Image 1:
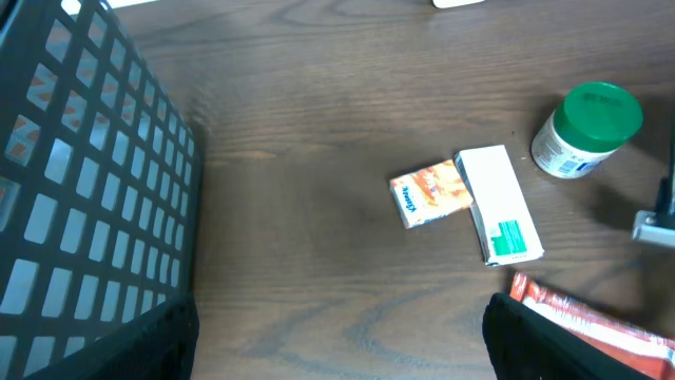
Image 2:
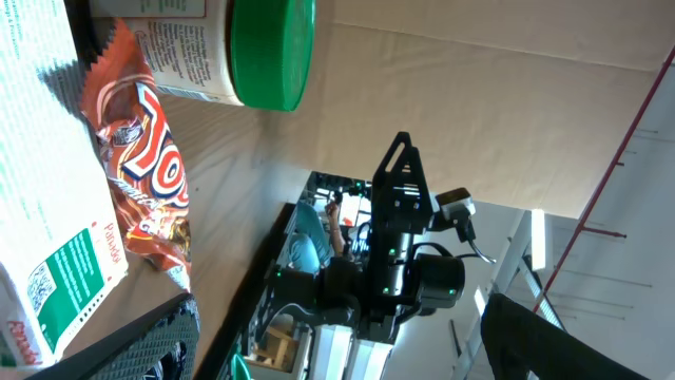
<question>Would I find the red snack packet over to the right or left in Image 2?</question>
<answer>Left.</answer>
